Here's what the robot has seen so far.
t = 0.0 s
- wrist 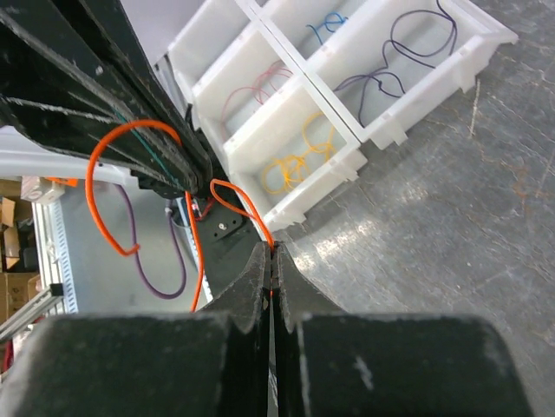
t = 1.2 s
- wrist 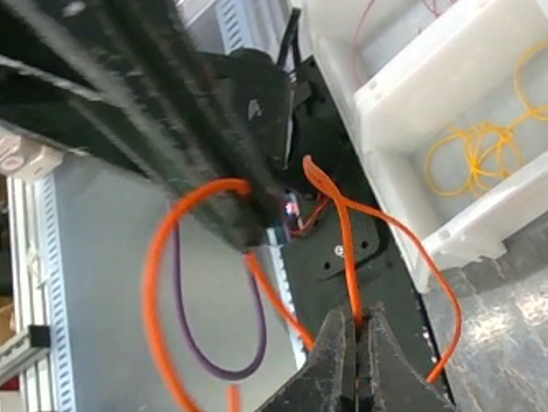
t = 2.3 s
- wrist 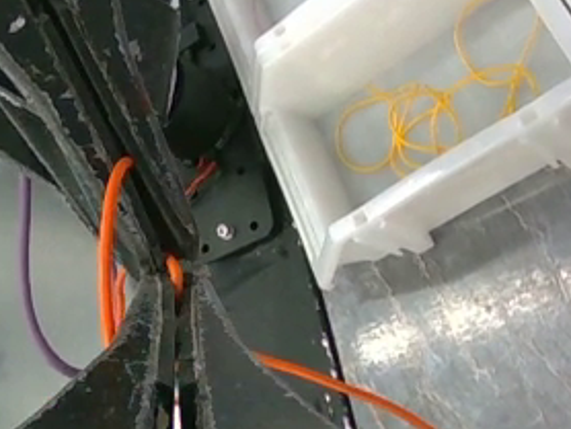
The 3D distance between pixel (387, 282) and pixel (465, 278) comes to 0.045 m.
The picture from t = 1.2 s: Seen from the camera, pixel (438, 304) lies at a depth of 0.452 m.
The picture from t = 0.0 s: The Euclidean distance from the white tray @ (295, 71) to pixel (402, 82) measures 0.135 m.
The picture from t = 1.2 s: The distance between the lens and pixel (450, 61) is 0.412 m.
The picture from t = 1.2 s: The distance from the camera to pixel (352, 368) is 0.112 m.
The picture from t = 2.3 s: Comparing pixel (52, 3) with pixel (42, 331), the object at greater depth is pixel (42, 331).
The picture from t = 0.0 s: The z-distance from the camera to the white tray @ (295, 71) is 0.413 m.
